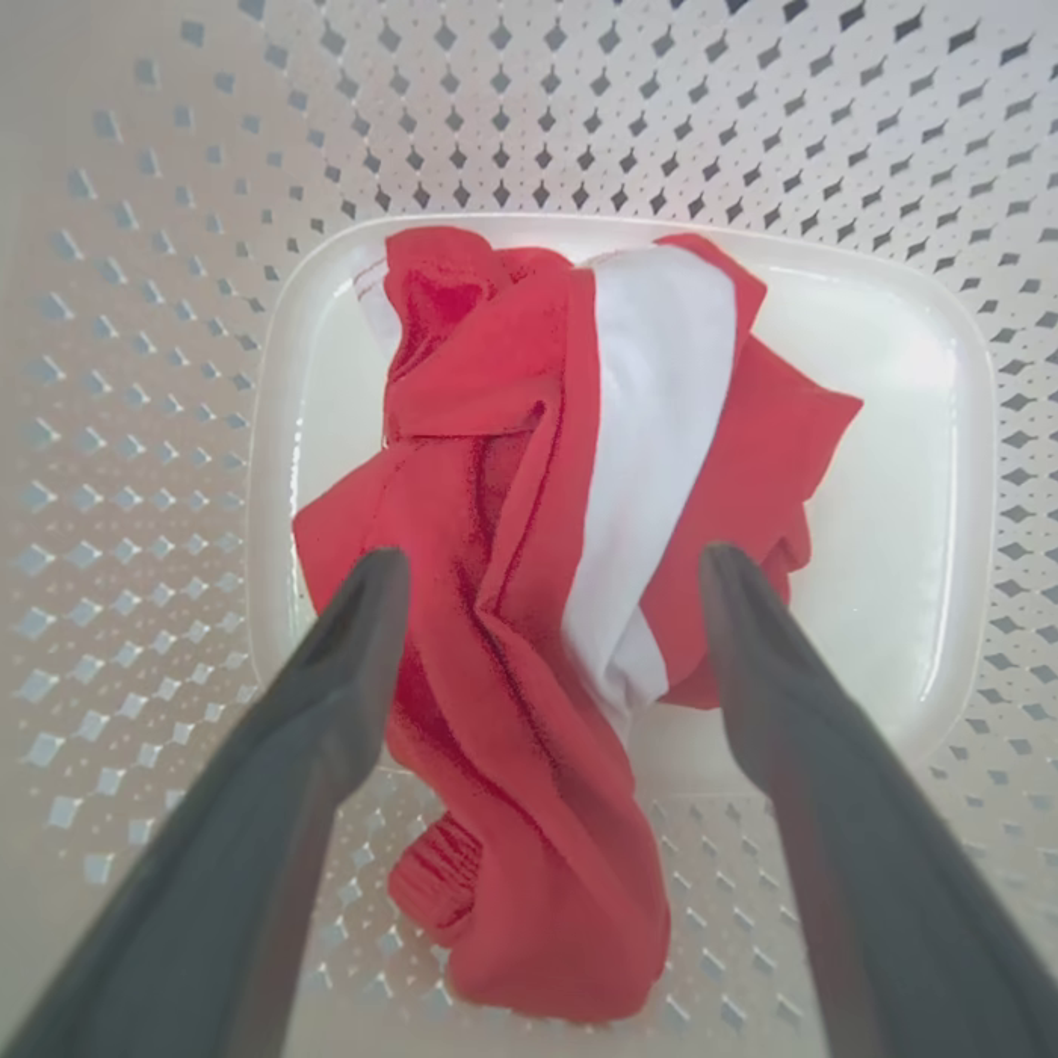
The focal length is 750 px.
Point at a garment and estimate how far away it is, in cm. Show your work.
Position in the image: (514, 499)
Opposite edges: (412, 921), (650, 245)
Span in pixels = sqrt((650 - 412)^2 + (921 - 245)^2) = 717 px
Real span ≈ 17.2 cm
Depth = focal length * real span / span in pixels = 750 * 17.2 / 717 = 18.0 cm
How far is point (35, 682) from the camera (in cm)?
15.5
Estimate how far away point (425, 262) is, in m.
0.233
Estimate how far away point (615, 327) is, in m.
0.178
